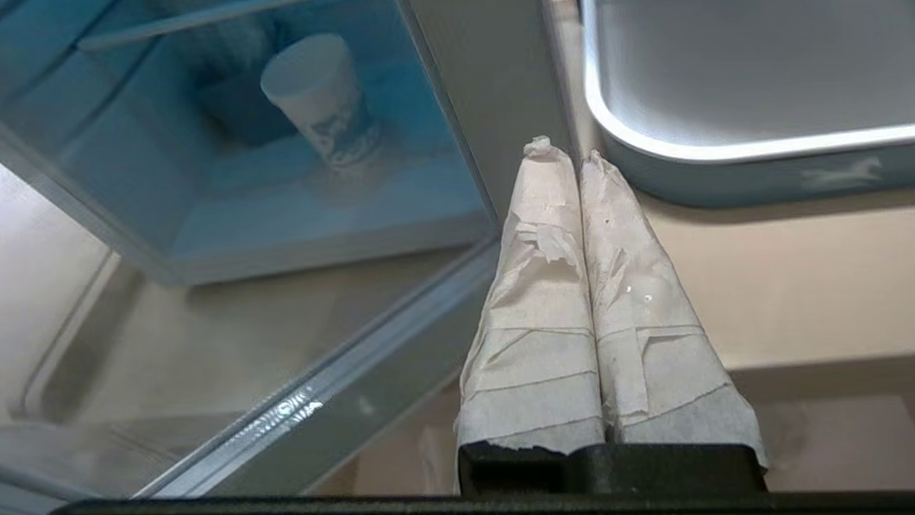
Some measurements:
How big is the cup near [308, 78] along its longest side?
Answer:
It measures roughly 11 cm.
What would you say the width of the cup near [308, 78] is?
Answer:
My estimate is 6 cm.
